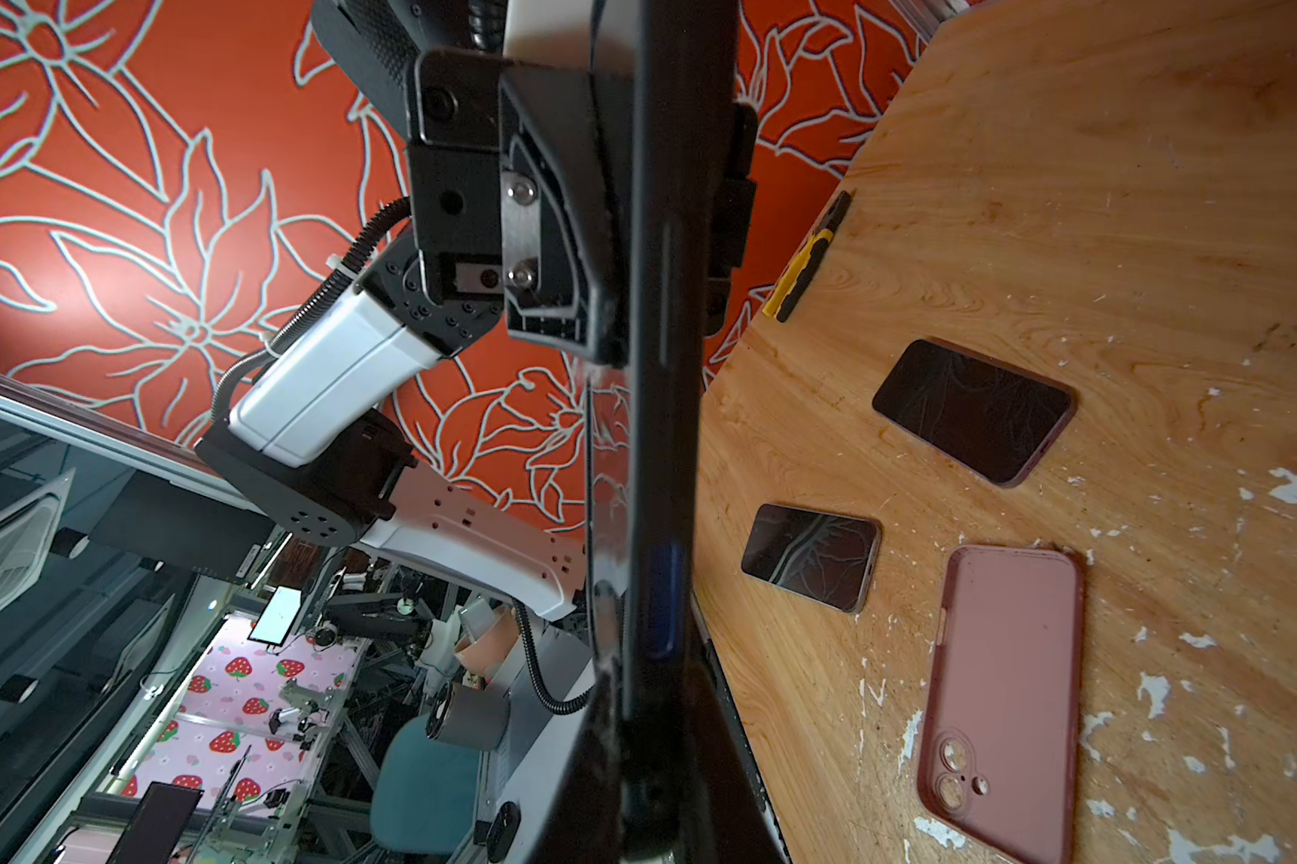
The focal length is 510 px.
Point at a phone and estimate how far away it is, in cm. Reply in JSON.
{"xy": [988, 413], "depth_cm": 36.4}
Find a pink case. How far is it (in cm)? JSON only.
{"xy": [998, 740], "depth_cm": 28.0}
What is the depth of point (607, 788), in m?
0.066
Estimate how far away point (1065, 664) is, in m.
0.269
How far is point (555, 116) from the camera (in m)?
0.106
